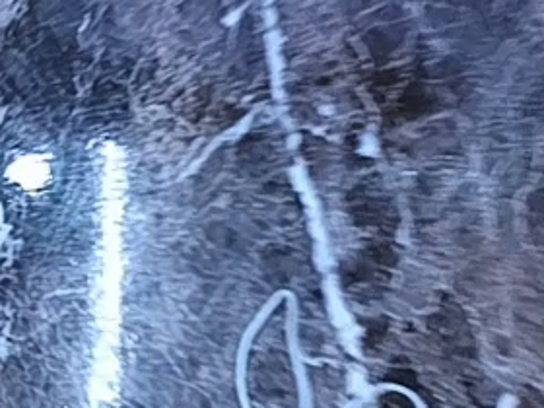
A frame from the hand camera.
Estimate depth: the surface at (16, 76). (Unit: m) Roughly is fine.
Its depth is about 0.25m.
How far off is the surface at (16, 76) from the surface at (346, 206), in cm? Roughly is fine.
It's about 14cm.
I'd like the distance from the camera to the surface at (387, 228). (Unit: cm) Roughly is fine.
Close to 21cm.
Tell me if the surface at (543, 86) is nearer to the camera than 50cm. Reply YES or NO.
YES
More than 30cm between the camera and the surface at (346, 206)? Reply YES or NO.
NO
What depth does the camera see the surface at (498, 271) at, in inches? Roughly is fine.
I'd say 8in.
